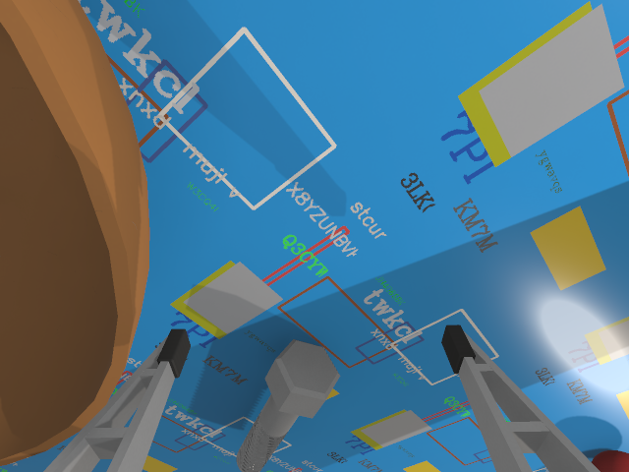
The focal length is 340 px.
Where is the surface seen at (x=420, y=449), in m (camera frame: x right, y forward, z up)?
(0.079, 0.250, -0.159)

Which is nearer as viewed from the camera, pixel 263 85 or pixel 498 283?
pixel 263 85

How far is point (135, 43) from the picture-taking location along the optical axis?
4.24 inches

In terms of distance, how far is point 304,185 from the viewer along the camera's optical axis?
0.14 meters

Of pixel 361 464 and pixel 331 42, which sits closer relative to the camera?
pixel 331 42

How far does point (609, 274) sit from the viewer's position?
161mm

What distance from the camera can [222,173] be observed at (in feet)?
0.43

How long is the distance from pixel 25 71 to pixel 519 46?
0.525 ft

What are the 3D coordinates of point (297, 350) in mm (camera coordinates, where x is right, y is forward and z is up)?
(-9, 176, -60)

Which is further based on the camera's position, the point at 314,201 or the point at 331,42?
the point at 314,201

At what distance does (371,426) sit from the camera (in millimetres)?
232

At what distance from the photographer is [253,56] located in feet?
0.36

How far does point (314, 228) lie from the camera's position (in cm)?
14.6

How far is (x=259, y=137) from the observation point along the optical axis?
12.4 centimetres

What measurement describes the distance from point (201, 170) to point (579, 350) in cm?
22.3

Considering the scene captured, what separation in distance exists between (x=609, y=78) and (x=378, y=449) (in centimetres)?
25.8

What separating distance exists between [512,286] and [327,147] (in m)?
0.12

